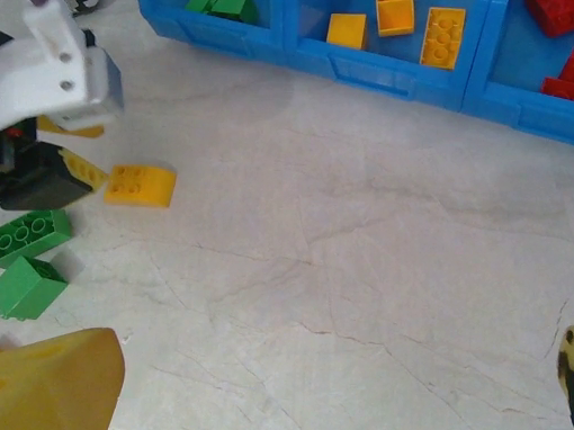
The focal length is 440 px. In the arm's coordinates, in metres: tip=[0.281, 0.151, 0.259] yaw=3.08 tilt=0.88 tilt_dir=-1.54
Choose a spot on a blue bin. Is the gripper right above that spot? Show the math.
Blue bin: at (371, 80)
Going straight down, the gripper lands at: (378, 372)
Gap right in the image ≈ 0.006 m
Gap up in the image ≈ 0.223 m
Image right, in the arm's axes = (cos(yaw), sin(yaw)) = (cos(3.08), sin(3.08)) = (-0.998, 0.062)
Image up, in the arm's axes = (-sin(yaw), cos(yaw)) = (-0.062, -0.998)
Move = gap right * image right + gap up * image up = 0.006 * (-0.998, 0.062) + 0.223 * (-0.062, -0.998) = (-0.020, -0.222) m
Goal = tip + move = (0.281, 0.151) + (-0.020, -0.222) = (0.261, -0.071) m
Length of the move = sqrt((-0.020)^2 + (-0.222)^2) = 0.223 m
Lined up (within 0.02 m)? 0.223 >= 0.02, so no
